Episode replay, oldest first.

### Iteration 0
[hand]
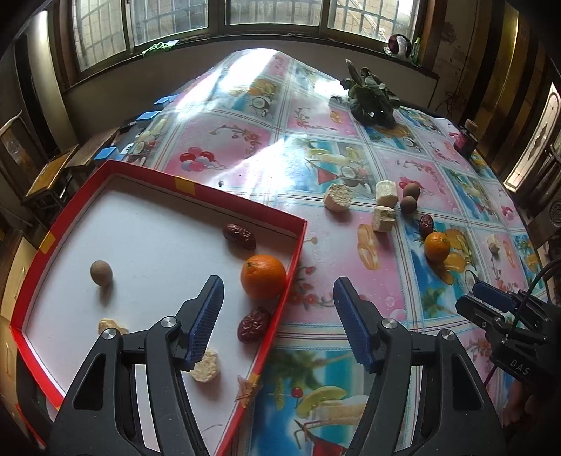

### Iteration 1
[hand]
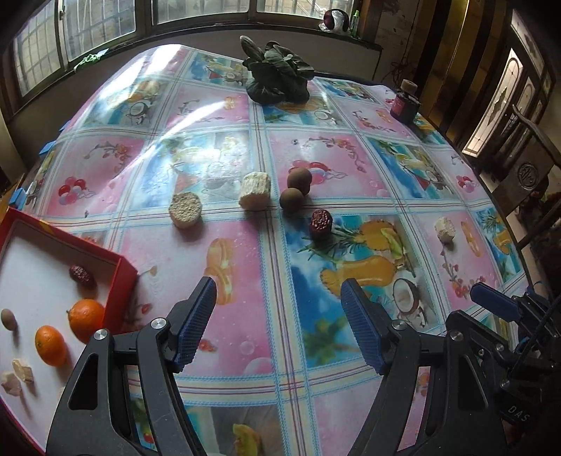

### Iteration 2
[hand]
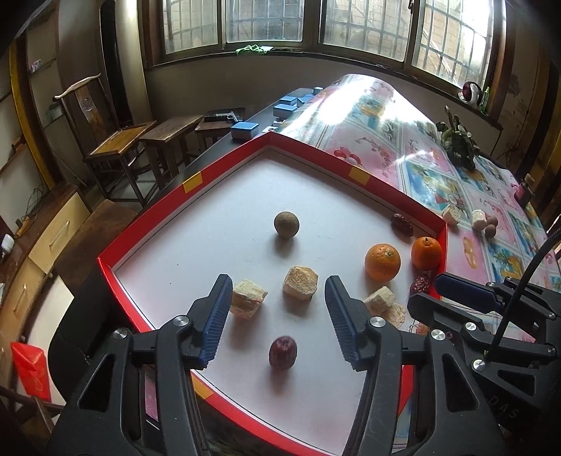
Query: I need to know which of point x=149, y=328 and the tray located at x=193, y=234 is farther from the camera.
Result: the tray located at x=193, y=234
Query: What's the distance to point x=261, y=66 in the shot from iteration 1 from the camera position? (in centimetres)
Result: 28.8 centimeters
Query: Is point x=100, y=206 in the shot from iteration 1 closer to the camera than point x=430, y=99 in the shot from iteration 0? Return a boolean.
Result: true
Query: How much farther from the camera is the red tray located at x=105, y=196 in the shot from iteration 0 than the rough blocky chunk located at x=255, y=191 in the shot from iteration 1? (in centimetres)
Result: 3.3 centimeters
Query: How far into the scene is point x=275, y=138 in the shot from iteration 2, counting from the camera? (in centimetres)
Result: 27.6 centimeters
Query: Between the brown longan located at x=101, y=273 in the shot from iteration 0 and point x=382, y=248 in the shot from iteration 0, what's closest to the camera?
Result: the brown longan located at x=101, y=273 in the shot from iteration 0
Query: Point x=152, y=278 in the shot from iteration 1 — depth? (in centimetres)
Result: 14.7 centimeters
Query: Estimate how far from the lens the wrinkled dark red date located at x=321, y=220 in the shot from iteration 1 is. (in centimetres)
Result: 17.2 centimeters
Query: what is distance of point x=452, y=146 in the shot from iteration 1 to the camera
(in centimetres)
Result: 32.8 centimeters
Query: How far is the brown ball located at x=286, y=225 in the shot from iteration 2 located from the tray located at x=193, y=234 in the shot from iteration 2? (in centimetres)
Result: 8.9 centimeters
